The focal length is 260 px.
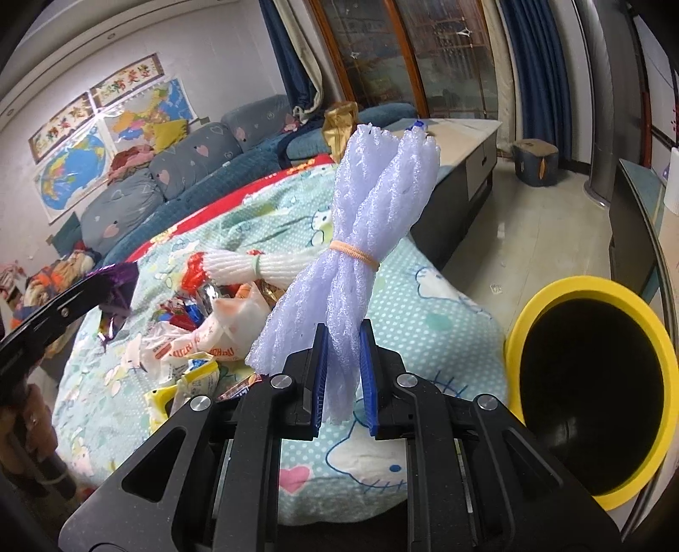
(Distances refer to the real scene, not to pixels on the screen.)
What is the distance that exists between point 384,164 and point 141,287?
556 mm

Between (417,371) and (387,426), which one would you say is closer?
(387,426)

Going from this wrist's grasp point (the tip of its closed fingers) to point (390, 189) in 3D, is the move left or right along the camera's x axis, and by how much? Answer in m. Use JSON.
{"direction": "right", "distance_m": 0.021}

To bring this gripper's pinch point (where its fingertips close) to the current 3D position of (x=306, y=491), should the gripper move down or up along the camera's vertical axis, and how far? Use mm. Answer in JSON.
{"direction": "down", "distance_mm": 114}

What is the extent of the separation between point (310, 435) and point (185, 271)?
363 millimetres

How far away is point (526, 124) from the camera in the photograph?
1229 mm

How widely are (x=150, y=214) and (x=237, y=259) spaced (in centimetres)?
247.1

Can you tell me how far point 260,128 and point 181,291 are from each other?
2.795 m

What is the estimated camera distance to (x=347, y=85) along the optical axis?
2.258 m

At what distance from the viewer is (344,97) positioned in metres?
2.346

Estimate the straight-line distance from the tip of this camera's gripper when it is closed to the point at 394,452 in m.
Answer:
0.086

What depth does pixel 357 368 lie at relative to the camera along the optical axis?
11.0 centimetres

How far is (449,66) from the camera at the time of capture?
5.150 feet

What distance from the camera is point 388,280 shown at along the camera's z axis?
0.249m

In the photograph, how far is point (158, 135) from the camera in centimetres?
202.7

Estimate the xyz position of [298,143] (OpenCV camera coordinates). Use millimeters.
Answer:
(-328, -1007, 1886)

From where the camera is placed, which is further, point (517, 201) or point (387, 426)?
point (517, 201)

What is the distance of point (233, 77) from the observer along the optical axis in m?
2.386

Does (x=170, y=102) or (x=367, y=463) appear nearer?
(x=367, y=463)

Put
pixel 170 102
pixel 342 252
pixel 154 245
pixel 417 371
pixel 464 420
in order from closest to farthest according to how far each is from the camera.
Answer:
1. pixel 464 420
2. pixel 342 252
3. pixel 417 371
4. pixel 154 245
5. pixel 170 102

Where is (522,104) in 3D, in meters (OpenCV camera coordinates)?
(1.217, -1.105, 1.155)

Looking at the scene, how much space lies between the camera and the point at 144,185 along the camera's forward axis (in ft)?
6.264

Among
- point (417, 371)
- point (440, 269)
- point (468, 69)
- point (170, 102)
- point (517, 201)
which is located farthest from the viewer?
point (170, 102)

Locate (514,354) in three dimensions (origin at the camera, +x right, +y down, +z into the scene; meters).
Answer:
(0.158, 0.076, 0.189)

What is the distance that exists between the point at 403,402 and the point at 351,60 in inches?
116.49

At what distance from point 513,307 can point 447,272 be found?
1.006 feet

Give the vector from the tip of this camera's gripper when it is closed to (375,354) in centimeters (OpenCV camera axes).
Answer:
(1.2, -0.6, -3.7)
